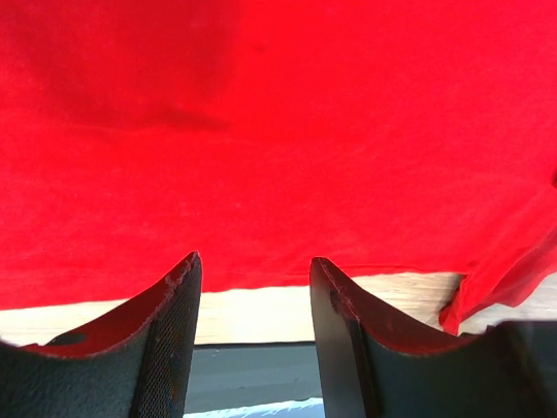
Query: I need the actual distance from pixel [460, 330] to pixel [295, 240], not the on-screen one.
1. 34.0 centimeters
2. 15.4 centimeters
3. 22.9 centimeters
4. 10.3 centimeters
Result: 1. 34.0 centimeters
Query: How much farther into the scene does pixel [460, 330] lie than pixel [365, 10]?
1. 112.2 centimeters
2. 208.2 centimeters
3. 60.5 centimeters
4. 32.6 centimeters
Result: 4. 32.6 centimeters
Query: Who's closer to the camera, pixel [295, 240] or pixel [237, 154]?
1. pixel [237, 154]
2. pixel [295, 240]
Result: 1. pixel [237, 154]
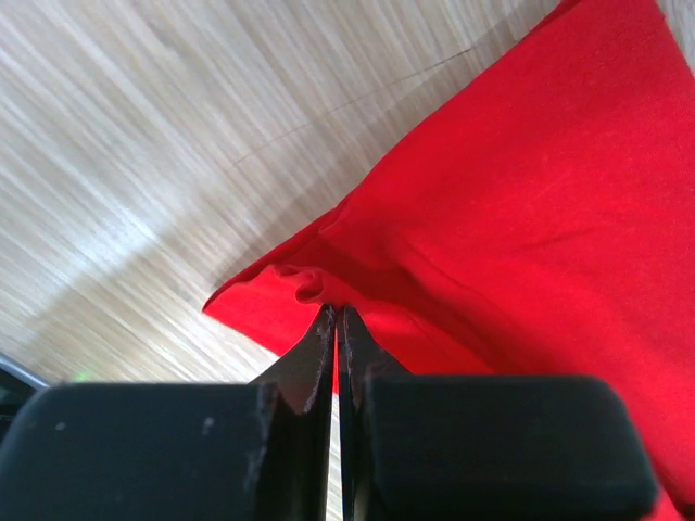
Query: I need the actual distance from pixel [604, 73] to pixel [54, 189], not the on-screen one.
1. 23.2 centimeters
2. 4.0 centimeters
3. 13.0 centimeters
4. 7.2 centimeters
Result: 1. 23.2 centimeters
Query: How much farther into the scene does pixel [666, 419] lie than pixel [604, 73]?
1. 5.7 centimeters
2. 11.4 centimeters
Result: 2. 11.4 centimeters
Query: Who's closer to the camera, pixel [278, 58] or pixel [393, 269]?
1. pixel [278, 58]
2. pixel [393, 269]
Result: 1. pixel [278, 58]
